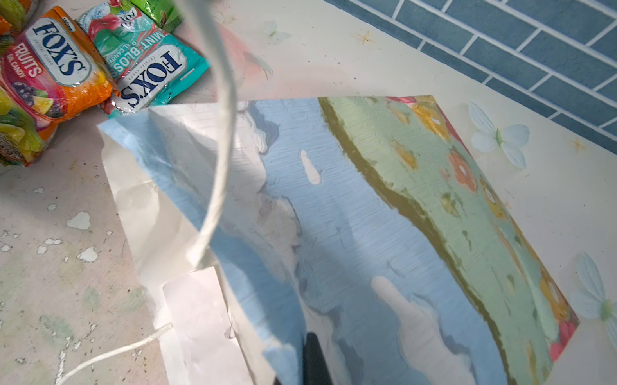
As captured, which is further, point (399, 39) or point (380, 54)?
point (399, 39)

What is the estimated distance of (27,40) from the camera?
0.257 metres

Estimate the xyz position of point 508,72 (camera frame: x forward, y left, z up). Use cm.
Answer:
(44.7, -32.5, 18.4)

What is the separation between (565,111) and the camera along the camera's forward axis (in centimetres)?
46.0

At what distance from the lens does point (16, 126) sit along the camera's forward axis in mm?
250

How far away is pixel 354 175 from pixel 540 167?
1.319 feet

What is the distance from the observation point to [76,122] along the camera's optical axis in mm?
296

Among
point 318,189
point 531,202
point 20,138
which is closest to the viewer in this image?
point 318,189

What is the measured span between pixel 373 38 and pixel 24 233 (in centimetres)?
51.2

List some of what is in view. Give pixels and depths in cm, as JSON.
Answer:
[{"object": "paper bag", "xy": [344, 215], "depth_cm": 15.5}]

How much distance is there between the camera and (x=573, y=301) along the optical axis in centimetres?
34.3

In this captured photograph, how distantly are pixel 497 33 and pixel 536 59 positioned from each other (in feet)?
0.234

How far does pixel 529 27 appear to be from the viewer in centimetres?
39.0

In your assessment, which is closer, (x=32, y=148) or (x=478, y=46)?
(x=32, y=148)

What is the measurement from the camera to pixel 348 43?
0.427m

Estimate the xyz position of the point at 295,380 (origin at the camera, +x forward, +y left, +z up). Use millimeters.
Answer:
(68, 3, -45)

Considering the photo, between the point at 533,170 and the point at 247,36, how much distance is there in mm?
466

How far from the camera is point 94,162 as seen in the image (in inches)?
11.21
